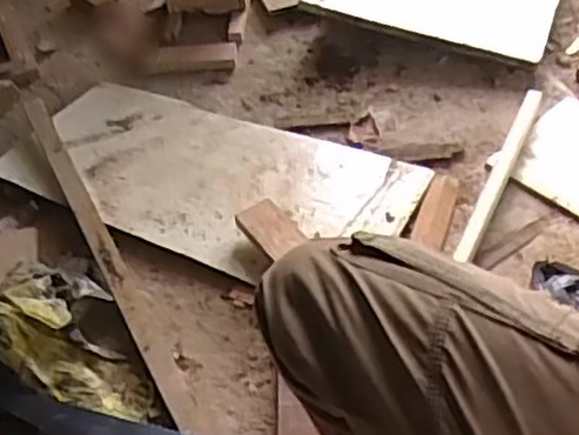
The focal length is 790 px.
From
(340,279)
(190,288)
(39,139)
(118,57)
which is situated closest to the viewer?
(340,279)

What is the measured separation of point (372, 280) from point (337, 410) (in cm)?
9.4

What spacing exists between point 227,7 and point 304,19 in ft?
0.454

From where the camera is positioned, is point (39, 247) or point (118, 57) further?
point (118, 57)

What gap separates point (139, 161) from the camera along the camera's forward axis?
1.103m

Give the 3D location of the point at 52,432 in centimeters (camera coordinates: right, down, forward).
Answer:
(-23.2, 21.0, 76.5)

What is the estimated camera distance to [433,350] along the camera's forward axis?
0.500 m

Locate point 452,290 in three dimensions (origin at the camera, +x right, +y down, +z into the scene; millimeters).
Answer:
(106, 48, 519)

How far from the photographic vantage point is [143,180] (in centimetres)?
106.2

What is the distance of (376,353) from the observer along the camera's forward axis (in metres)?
0.518

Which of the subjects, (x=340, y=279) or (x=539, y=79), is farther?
(x=539, y=79)

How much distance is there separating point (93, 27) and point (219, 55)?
0.837 feet

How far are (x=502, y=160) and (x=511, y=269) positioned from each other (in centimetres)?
17.7

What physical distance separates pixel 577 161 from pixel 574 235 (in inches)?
5.49

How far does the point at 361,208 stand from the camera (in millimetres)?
1004

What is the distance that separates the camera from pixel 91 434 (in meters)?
0.768

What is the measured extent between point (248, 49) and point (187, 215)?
1.322 feet

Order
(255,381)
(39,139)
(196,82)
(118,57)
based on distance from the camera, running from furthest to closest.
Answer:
(118,57) > (196,82) > (39,139) > (255,381)

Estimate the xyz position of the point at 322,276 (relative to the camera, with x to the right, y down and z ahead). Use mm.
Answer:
(23, 42, 561)

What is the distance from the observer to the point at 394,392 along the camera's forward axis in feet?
1.659

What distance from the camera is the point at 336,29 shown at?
1.259m

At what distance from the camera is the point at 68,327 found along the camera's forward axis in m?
0.872
